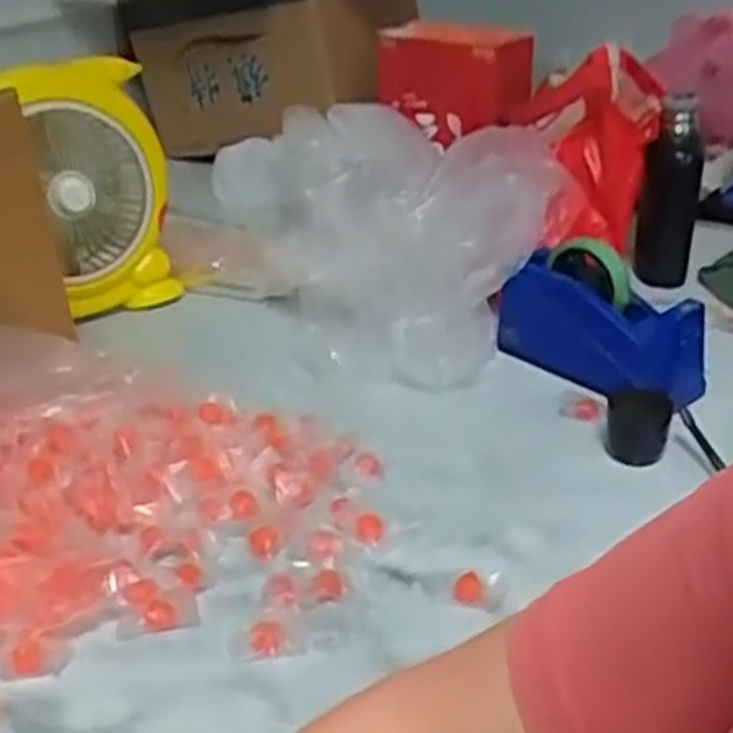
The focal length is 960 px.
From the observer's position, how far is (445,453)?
0.81 meters

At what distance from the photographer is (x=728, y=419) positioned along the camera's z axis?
91.2cm

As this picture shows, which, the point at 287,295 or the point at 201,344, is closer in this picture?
the point at 287,295

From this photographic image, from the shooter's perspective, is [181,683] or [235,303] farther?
[235,303]

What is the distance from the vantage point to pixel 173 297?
3.577 feet

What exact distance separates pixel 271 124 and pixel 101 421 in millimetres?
924

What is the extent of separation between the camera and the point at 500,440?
82.5cm

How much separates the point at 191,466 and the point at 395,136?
0.69 m

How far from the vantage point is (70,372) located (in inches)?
29.33

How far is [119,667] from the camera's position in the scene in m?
0.62

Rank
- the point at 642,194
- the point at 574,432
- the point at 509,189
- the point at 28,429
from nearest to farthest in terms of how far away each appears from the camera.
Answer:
the point at 28,429, the point at 574,432, the point at 509,189, the point at 642,194

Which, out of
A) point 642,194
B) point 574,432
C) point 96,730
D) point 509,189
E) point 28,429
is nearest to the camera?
point 96,730

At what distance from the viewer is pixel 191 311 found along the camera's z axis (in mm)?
1106

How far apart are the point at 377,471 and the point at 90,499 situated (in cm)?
22.4

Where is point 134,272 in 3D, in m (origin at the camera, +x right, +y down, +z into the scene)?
(-0.249, -0.101, 1.043)

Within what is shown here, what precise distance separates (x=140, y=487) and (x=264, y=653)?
201 mm

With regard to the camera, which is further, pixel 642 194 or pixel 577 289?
pixel 642 194

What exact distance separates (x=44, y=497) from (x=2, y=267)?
0.989 ft

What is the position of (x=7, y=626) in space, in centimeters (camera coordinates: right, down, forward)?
(-23.2, 16.8, 62.4)

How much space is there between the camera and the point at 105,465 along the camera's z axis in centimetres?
74.1

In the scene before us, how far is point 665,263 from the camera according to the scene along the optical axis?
1.11 meters

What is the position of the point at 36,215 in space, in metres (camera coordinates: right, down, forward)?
(-0.295, -0.135, 0.873)

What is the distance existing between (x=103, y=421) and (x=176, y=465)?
6.8 centimetres
